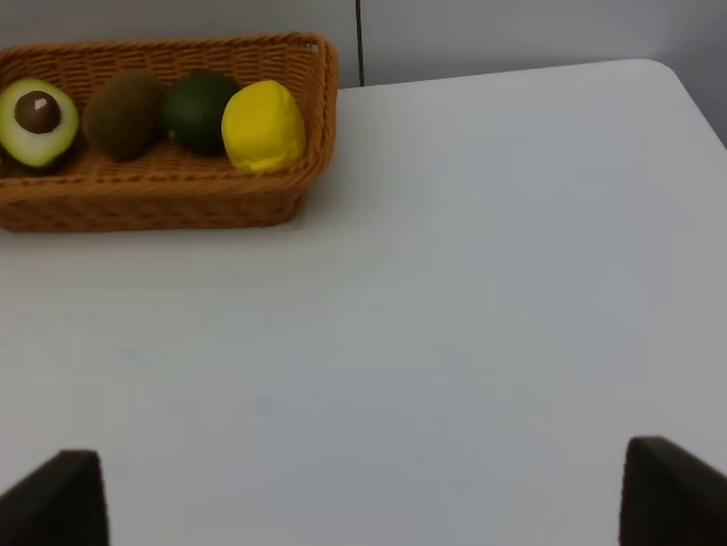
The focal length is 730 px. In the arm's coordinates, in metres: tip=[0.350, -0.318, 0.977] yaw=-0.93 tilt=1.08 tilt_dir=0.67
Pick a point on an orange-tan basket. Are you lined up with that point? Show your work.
Orange-tan basket: at (172, 188)
Where the gripper would land if lowered straight down: below the picture
Gap right in the picture ≈ -0.123 m
Gap up in the picture ≈ 0.301 m
Picture right, in the arm's axes = (cos(yaw), sin(yaw)) = (cos(-0.93), sin(-0.93)) = (0.598, -0.802)
Picture up, in the arm's axes = (-sin(yaw), cos(yaw)) = (0.802, 0.598)
Move = gap right × picture right + gap up × picture up = -0.123 × (0.598, -0.802) + 0.301 × (0.802, 0.598) = (0.168, 0.279) m
Target = tip + move = (0.350, -0.318) + (0.168, 0.279) = (0.518, -0.039) m
Distance to move = √(0.168² + 0.279²) = 0.326 m
Lined up (within 0.02 m)? 0.326 ≥ 0.02, so no
